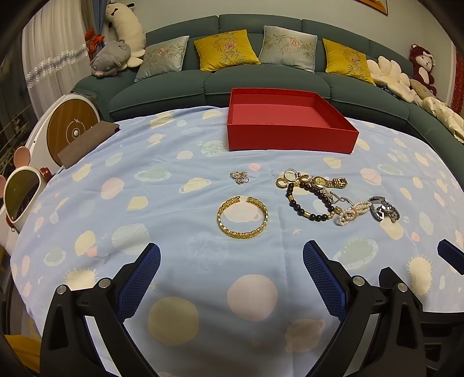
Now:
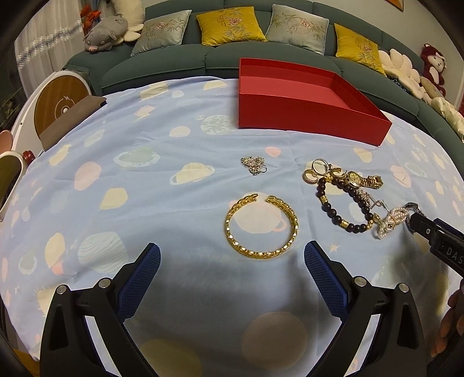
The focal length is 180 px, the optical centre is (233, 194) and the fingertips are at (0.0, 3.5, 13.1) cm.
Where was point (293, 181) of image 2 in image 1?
[268, 187]
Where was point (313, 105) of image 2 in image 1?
[289, 128]
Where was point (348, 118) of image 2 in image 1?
[319, 135]
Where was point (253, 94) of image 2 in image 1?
[239, 124]
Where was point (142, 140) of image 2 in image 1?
[156, 162]
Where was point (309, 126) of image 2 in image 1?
[286, 144]
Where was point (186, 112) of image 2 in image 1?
[189, 139]
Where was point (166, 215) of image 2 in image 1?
[177, 212]
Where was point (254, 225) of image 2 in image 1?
[238, 217]
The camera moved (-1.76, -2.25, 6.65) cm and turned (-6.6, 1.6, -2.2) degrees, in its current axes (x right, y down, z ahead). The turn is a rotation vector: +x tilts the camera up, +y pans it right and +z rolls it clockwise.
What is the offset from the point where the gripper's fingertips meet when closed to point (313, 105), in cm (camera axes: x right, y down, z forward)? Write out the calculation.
Match in image 1: (289, 128)
Lens distortion: too large to triangulate
Estimated depth ≈ 18.2 cm
Right of the camera ≈ 9.7 cm
Down from the camera ≈ -10.7 cm
Offset = (right, down, depth) - fingertips = (9.7, -10.7, 18.2) - (0.0, 3.5, 13.1) = (9.7, -14.2, 5.1) cm
Is that point where the fingertips would close? no
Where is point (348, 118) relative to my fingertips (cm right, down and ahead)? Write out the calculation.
Match in image 1: (319, 135)
Lens distortion: too large to triangulate
Estimated depth ≈ 18.7 cm
Right of the camera ≈ 15.3 cm
Down from the camera ≈ -10.1 cm
Offset = (right, down, depth) - fingertips = (15.3, -10.1, 18.7) - (0.0, 3.5, 13.1) = (15.3, -13.6, 5.6) cm
Is that point where the fingertips would close? no
